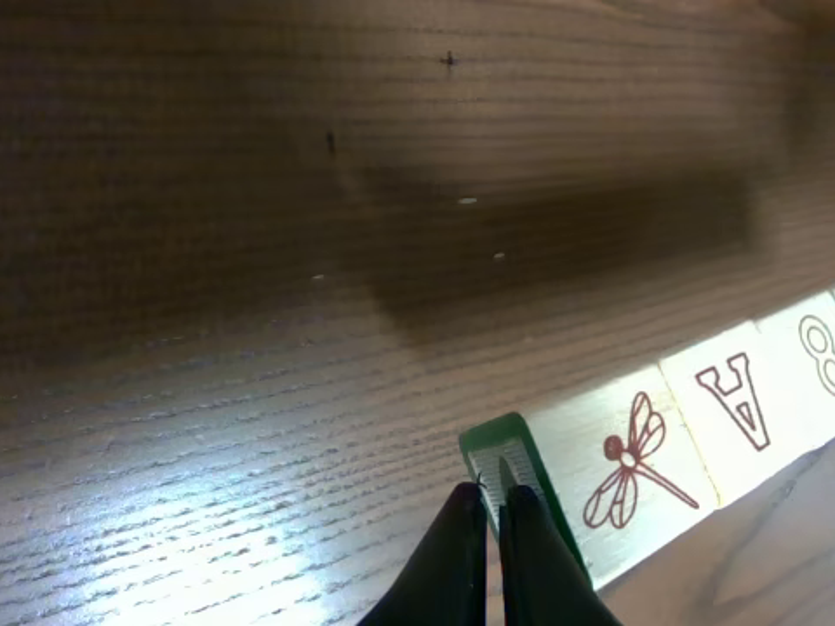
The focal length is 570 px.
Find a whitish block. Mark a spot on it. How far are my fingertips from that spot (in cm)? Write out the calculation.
Where the fingertips would meet: at (489, 514), depth ≈ 9.5 cm
Whitish block: at (721, 374), depth ≈ 11.4 cm
Forward = object depth − fingertip depth = 11.4 − 9.5 = 1.9 cm
Right of the fingertips ≈ 4.7 cm
Down from the fingertips ≈ -2.2 cm
Total distance = √(forward² + right² + down²) = √(1.9² + 4.7² + (-2.2)²) = 5.5 cm
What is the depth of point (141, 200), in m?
0.11
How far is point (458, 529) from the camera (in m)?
0.07
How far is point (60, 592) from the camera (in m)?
0.11
